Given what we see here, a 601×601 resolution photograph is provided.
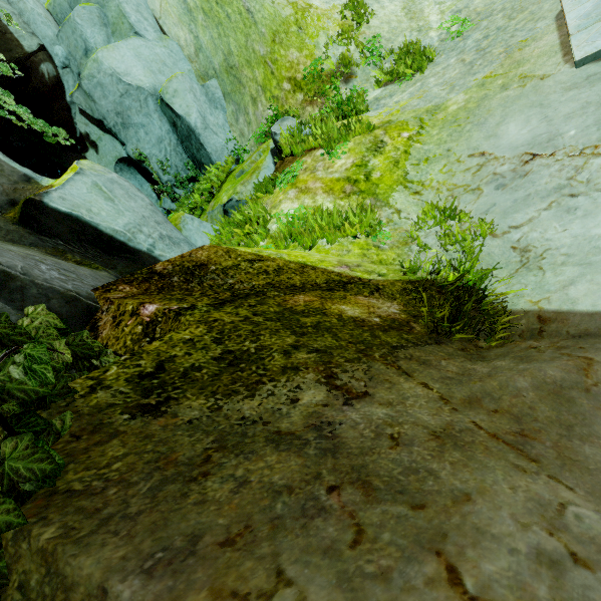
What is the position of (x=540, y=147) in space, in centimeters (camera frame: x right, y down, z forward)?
(298, -190, 404)

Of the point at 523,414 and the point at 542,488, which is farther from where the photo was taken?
the point at 523,414

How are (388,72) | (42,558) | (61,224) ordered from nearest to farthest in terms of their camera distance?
(42,558)
(61,224)
(388,72)

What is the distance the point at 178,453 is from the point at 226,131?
10866 mm

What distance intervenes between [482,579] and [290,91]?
10.5 m

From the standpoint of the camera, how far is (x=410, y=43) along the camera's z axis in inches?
311

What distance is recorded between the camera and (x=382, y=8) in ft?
28.2

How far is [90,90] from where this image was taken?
29.5 ft

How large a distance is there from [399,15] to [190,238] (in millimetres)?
8209

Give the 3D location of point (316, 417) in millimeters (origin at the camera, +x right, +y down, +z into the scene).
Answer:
(71, 532, 1461)

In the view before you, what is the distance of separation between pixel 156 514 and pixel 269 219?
15.0ft

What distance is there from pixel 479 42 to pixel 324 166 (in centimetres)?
432

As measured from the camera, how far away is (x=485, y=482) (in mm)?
1282

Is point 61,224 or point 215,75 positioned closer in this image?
point 61,224

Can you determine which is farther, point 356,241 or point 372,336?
point 356,241

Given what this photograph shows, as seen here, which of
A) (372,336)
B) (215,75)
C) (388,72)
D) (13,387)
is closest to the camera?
(13,387)

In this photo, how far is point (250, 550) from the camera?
902 millimetres

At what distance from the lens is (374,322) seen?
2.46 metres

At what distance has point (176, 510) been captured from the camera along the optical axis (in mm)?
984

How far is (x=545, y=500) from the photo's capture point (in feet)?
4.16

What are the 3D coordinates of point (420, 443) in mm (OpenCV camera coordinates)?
(516, 616, 1394)

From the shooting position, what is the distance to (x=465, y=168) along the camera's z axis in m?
4.67

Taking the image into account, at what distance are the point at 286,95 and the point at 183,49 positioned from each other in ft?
12.4
